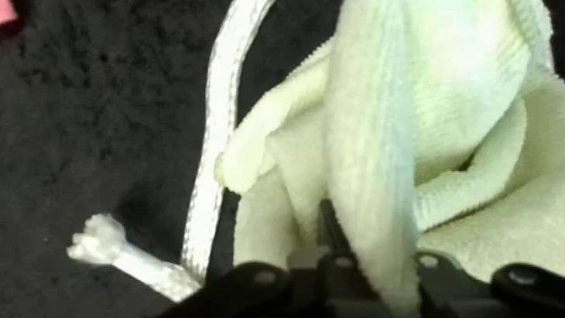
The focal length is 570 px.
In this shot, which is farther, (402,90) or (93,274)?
(93,274)

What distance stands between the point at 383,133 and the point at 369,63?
0.017m

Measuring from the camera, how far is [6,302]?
276 millimetres

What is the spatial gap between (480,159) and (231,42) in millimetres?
111

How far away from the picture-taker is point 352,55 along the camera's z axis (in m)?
0.140

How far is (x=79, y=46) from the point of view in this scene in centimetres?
23.7

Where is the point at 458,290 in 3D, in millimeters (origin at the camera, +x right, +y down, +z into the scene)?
(36, 27, 119)

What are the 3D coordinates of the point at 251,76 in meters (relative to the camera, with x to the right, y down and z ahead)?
(-0.013, -0.035, 0.238)

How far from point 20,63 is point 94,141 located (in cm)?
4.6

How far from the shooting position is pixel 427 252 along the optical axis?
0.136 metres

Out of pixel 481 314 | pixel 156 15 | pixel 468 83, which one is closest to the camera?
pixel 481 314

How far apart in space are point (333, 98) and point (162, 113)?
12.1 centimetres

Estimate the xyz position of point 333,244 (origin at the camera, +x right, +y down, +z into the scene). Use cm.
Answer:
(1.3, 2.1, 14.2)

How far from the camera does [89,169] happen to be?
254mm

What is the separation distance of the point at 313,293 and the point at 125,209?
15.9 cm

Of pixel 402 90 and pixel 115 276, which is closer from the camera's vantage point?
pixel 402 90

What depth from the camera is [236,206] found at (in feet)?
0.832

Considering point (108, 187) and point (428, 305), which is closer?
point (428, 305)

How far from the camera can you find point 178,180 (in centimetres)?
25.3

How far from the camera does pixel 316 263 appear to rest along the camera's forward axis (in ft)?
0.433

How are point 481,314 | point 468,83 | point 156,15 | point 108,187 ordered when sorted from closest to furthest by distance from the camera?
point 481,314 < point 468,83 < point 156,15 < point 108,187

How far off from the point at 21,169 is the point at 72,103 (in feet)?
0.137

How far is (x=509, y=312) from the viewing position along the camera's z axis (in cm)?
10.4
